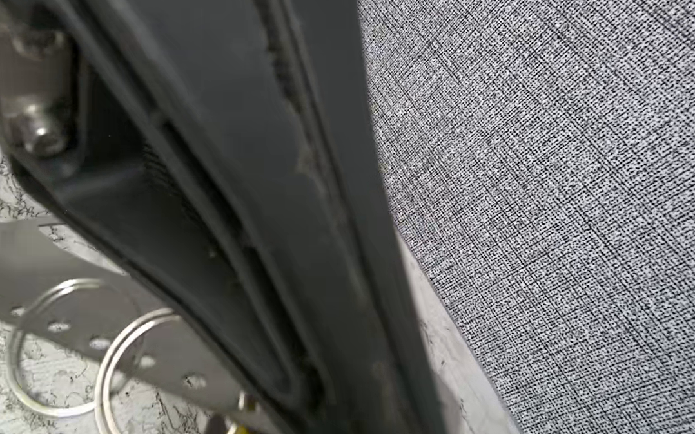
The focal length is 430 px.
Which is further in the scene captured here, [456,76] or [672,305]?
[456,76]

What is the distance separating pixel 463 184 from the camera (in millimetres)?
667

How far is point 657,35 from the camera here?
1.744 feet

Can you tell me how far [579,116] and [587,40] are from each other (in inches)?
3.18

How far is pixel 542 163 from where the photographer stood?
608mm

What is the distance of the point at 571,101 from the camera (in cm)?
58.3

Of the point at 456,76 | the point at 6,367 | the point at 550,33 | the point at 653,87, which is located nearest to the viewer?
the point at 6,367

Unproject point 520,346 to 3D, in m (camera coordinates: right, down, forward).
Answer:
(0.209, 0.153, 0.633)

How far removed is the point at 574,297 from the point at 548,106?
21.7cm

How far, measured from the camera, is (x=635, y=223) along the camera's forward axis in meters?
0.561

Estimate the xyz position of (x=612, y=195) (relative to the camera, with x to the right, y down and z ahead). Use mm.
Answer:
(283, -25, 569)

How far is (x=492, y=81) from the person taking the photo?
636mm

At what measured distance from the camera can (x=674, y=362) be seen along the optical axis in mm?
551

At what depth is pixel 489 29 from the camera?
631 millimetres

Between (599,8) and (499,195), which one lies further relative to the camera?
(499,195)

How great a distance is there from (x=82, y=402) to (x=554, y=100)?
59.1 cm

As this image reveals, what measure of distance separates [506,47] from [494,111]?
0.077 m
